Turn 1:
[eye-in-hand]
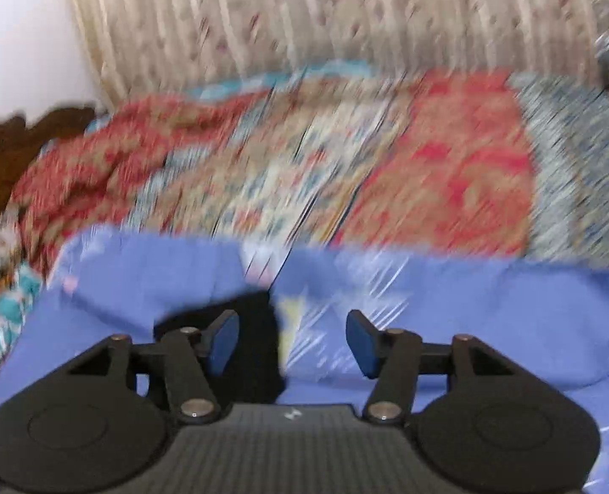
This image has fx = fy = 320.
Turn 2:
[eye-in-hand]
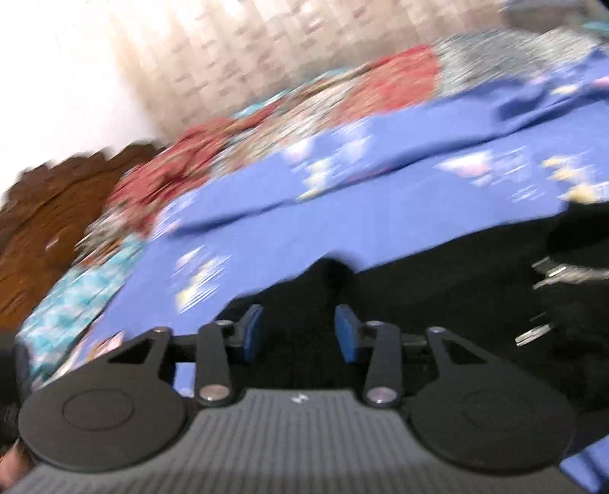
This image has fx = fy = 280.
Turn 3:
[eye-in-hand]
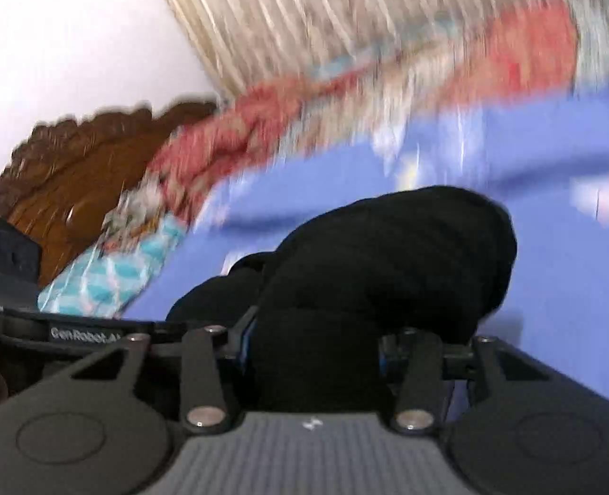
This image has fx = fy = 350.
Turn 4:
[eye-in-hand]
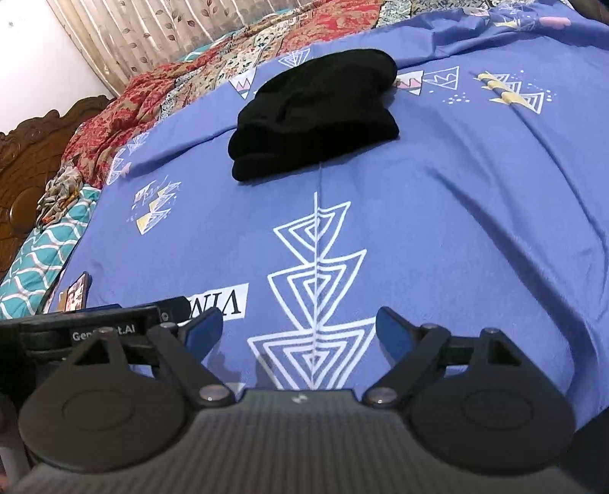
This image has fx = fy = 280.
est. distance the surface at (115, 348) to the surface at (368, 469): 7 centimetres
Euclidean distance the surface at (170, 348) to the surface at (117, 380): 2 centimetres
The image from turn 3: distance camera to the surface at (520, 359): 7 centimetres
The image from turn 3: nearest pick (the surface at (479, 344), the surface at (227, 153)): the surface at (479, 344)
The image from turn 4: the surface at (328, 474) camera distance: 4 centimetres
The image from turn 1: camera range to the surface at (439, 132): 36 centimetres
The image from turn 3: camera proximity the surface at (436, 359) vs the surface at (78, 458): the surface at (78, 458)
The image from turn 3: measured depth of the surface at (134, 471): 4 centimetres
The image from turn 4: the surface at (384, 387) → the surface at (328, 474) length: 3 centimetres
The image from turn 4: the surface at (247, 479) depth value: 3 centimetres
